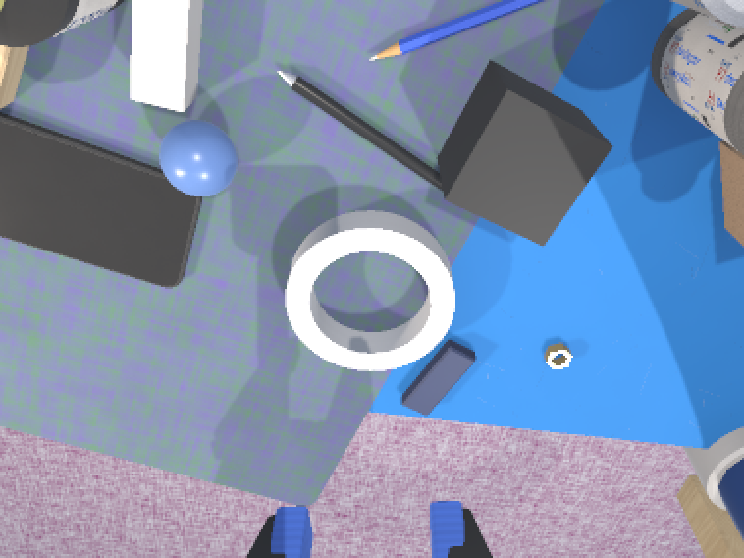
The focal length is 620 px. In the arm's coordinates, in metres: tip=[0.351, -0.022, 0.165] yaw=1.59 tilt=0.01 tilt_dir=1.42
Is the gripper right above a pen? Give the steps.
Pen: at (362, 128)
Spot straight below the gripper: (380, 146)
Gap right in the picture ≈ -0.009 m
Gap up in the picture ≈ 0.010 m
Picture right, in the arm's axes = (cos(yaw), sin(yaw)) = (cos(1.59), sin(1.59)) = (-0.019, 1.000)
Picture up, in the arm's axes = (-sin(yaw), cos(yaw)) = (-1.000, -0.019)
Move = gap right · picture right + gap up · picture up = -0.009 · (-0.019, 1.000) + 0.010 · (-1.000, -0.019) = (-0.010, -0.009) m
New position = tip + move = (0.351, -0.022) + (-0.010, -0.009) = (0.341, -0.031) m
Length of the move = √((-0.010)² + (-0.009)²) = 0.013 m
Lined up (within 0.02 m)? 0.013 < 0.02, so yes
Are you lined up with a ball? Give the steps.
Ball: at (199, 158)
Spot straight below the gripper: (380, 146)
Gap right in the picture ≈ -0.091 m
Gap up in the picture ≈ 0.008 m
Picture right, in the arm's axes = (cos(yaw), sin(yaw)) = (cos(1.59), sin(1.59)) = (-0.019, 1.000)
Picture up, in the arm's axes = (-sin(yaw), cos(yaw)) = (-1.000, -0.019)
Move = gap right · picture right + gap up · picture up = -0.091 · (-0.019, 1.000) + 0.008 · (-1.000, -0.019) = (-0.006, -0.091) m
New position = tip + move = (0.351, -0.022) + (-0.006, -0.091) = (0.345, -0.113) m
Length of the move = √((-0.006)² + (-0.091)²) = 0.091 m
Lined up (within 0.02 m)? 0.091 ≥ 0.02, so no
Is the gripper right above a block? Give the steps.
Block: at (519, 156)
Spot straight below the gripper: (380, 146)
Gap right in the picture ≈ 0.068 m
Gap up in the picture ≈ 0.011 m
Picture right, in the arm's axes = (cos(yaw), sin(yaw)) = (cos(1.59), sin(1.59)) = (-0.019, 1.000)
Picture up, in the arm's axes = (-sin(yaw), cos(yaw)) = (-1.000, -0.019)
Move = gap right · picture right + gap up · picture up = 0.068 · (-0.019, 1.000) + 0.011 · (-1.000, -0.019) = (-0.012, 0.068) m
New position = tip + move = (0.351, -0.022) + (-0.012, 0.068) = (0.339, 0.046) m
Length of the move = √((-0.012)² + 0.068²) = 0.069 m
Lined up (within 0.02 m)? 0.069 ≥ 0.02, so no
